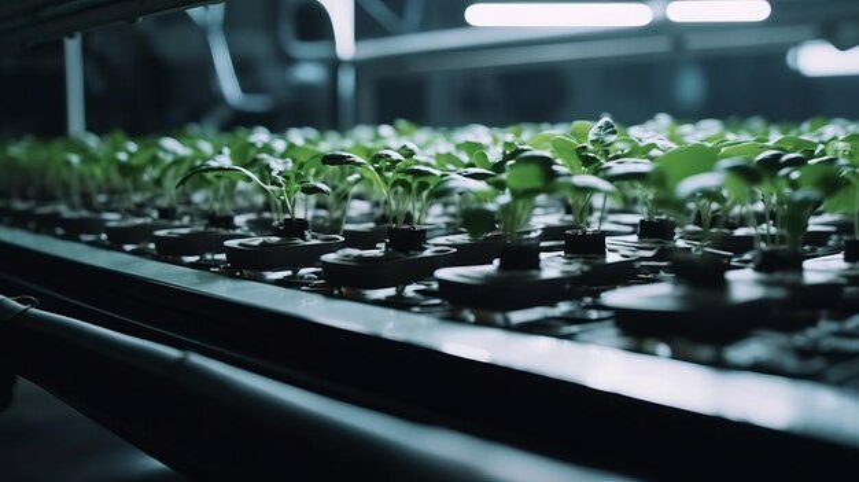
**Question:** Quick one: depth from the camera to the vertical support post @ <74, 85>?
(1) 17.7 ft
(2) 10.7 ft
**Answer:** (2)

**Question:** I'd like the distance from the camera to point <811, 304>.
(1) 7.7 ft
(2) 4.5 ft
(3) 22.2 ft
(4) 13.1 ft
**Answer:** (2)

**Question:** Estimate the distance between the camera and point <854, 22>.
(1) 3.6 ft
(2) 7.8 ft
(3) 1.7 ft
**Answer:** (2)

